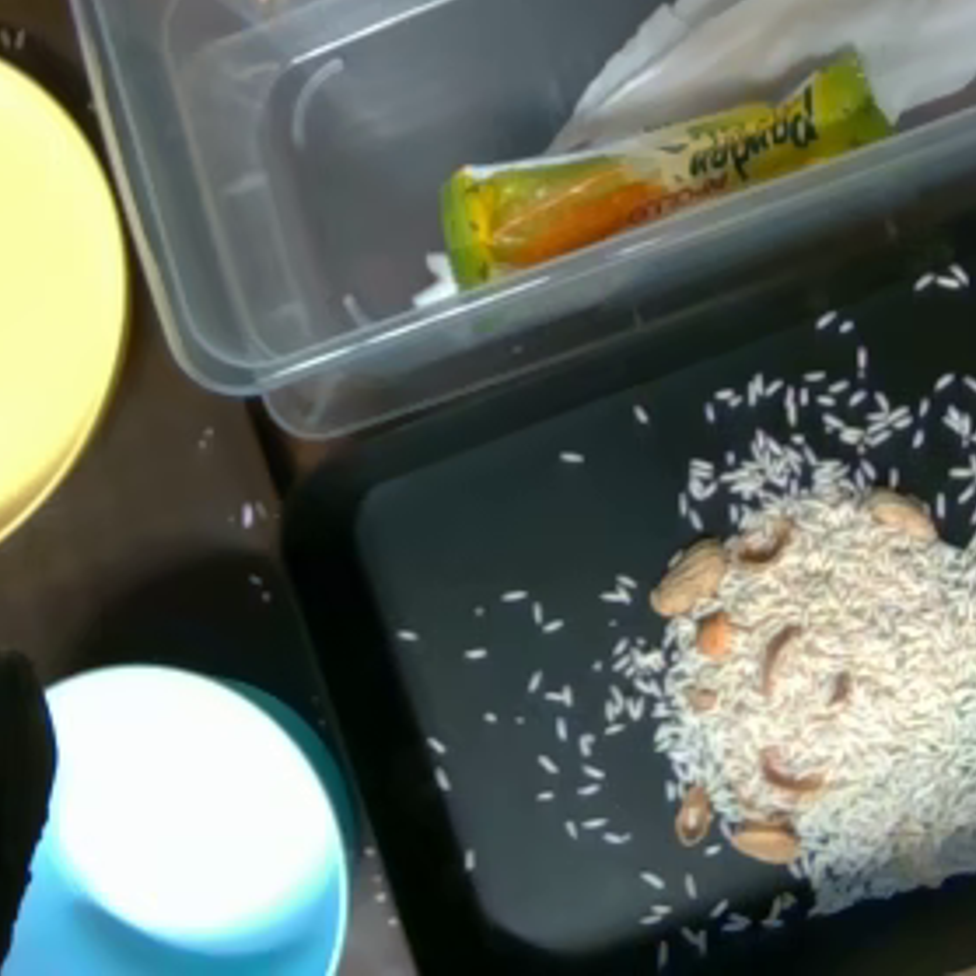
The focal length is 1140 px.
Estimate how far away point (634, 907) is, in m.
0.334
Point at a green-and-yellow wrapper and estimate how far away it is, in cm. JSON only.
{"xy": [659, 173], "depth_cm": 33.1}
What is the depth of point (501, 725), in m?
0.345
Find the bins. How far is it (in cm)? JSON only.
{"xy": [641, 855], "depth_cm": 33.6}
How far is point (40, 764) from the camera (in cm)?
9.4
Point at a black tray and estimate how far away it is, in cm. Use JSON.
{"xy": [467, 589], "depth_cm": 35.2}
